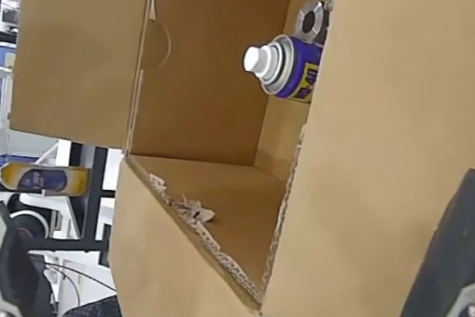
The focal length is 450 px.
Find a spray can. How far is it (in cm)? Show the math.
Location: (286, 65)
Endpoints: (272, 94), (290, 36)
Size in pixels = √((290 - 272)² + (94 - 36)²) = 61 px
True size ≈ 4.3 cm
Depth = focal length × true size / size in pixels = 450 × 4.3 / 61 = 31.7 cm
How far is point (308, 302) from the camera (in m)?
0.186
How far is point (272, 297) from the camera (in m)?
0.207
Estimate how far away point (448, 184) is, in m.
0.135
